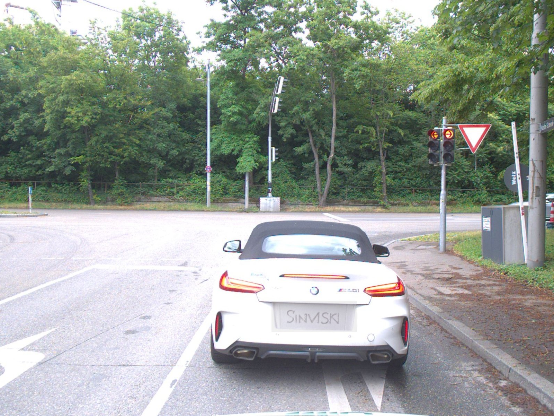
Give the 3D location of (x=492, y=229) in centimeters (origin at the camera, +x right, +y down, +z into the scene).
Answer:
(493, 47, 1259)

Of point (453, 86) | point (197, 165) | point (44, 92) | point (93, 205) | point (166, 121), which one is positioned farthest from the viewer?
point (166, 121)

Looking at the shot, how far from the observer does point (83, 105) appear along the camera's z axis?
3609 centimetres

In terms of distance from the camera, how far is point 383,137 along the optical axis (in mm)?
43566

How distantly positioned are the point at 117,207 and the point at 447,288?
33.3 metres

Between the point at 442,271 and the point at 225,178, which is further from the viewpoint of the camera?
the point at 225,178

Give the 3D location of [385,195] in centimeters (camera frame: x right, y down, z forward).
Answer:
(772, -88, 3965)

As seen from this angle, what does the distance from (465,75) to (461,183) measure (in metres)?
27.2

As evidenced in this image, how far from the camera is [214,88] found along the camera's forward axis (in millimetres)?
41309

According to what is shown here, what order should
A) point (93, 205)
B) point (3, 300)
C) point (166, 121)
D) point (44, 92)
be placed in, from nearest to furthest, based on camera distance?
point (3, 300) < point (44, 92) < point (93, 205) < point (166, 121)

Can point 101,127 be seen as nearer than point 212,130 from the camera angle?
Yes

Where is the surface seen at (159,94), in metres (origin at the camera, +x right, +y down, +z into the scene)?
(-8.84, -8.17, 42.46)

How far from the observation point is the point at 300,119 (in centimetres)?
4021

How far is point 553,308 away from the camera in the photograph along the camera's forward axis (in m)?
7.56

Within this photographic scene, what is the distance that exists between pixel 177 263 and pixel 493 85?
9834 mm

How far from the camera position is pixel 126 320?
7.10m

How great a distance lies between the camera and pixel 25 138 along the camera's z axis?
4127 centimetres

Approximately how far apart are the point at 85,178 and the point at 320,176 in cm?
1664

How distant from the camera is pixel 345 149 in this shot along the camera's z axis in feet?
134

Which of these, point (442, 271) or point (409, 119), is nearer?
point (442, 271)

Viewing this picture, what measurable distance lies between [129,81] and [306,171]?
1425cm

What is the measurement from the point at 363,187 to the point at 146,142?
16.1m

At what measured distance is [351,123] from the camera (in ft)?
140
